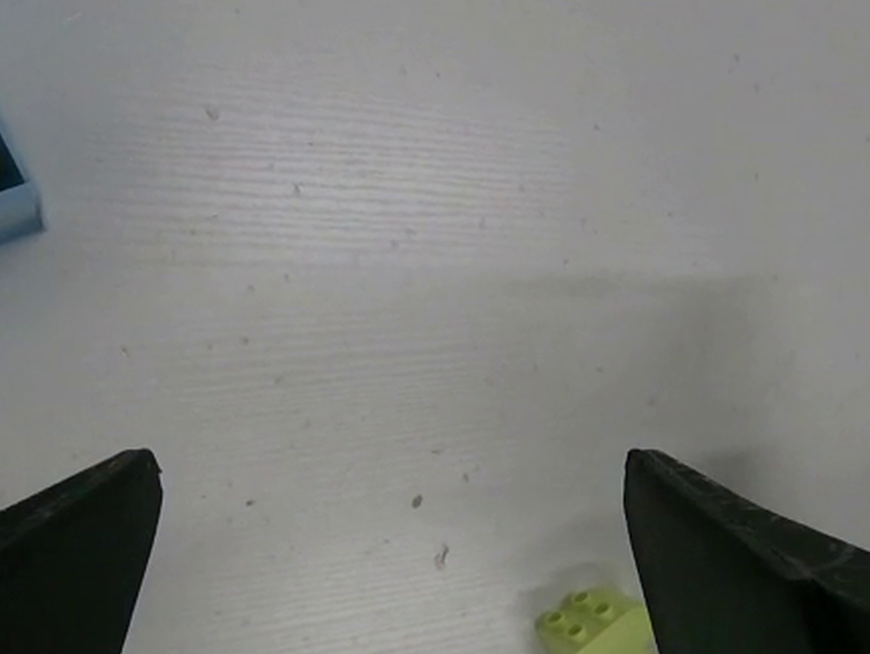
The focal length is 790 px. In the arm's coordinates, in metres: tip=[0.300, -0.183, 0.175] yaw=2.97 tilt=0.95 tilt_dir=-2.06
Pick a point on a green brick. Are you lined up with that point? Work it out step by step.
Green brick: pixel (596, 636)
Going straight down, the gripper lands at: (232, 425)
Gap right in the picture ≈ 0.148 m
Gap up in the picture ≈ -0.094 m
Picture right, in the arm's axes = (cos(yaw), sin(yaw)) = (cos(2.97), sin(2.97)) = (-0.985, 0.171)
Picture up, in the arm's axes = (-sin(yaw), cos(yaw)) = (-0.171, -0.985)
Move = gap right * picture right + gap up * picture up = 0.148 * (-0.985, 0.171) + (-0.094) * (-0.171, -0.985) = (-0.130, 0.118) m
New position = tip + move = (0.300, -0.183) + (-0.130, 0.118) = (0.170, -0.065) m
Length of the move = sqrt((-0.130)^2 + 0.118^2) = 0.176 m
Lined up (within 0.02 m)? 0.176 >= 0.02, so no
